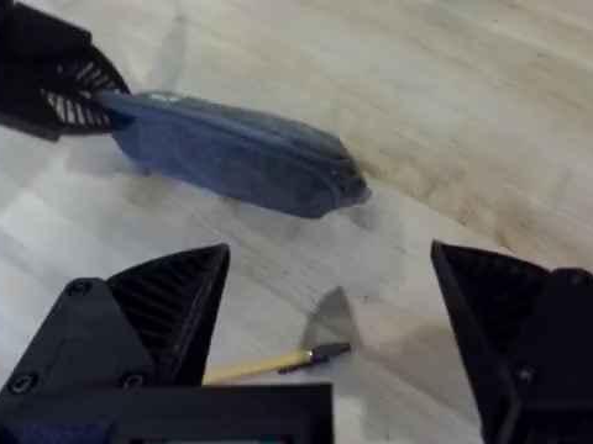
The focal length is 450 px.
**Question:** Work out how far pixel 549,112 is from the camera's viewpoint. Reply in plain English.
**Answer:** 15.2 inches or so.

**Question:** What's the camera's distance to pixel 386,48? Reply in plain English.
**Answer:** Roughly 17.0 inches from the viewpoint.

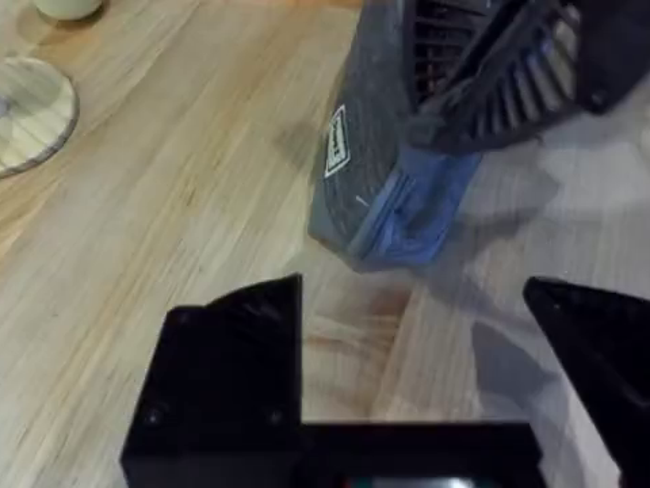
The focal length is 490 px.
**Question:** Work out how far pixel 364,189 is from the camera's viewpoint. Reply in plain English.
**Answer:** 9.7 inches or so.

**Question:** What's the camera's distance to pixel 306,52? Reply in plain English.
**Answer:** Roughly 14.4 inches from the viewpoint.

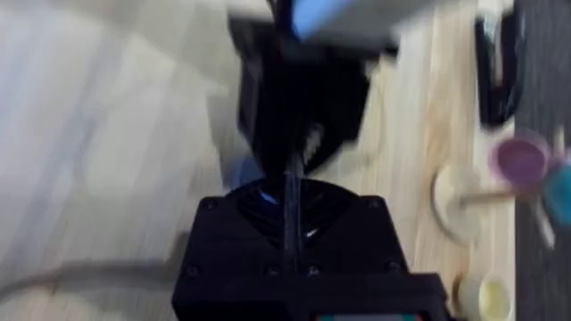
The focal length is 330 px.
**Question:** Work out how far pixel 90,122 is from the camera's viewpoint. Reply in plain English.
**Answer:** 11.4 inches or so.

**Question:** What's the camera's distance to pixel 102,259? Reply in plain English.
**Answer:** Roughly 10.6 inches from the viewpoint.

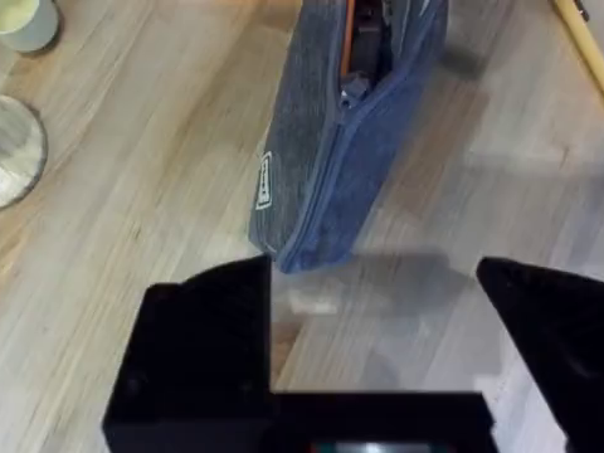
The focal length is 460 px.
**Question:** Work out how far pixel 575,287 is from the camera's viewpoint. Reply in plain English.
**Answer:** 5.7 inches or so.

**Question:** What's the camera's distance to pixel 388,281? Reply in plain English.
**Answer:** Roughly 13.3 inches from the viewpoint.

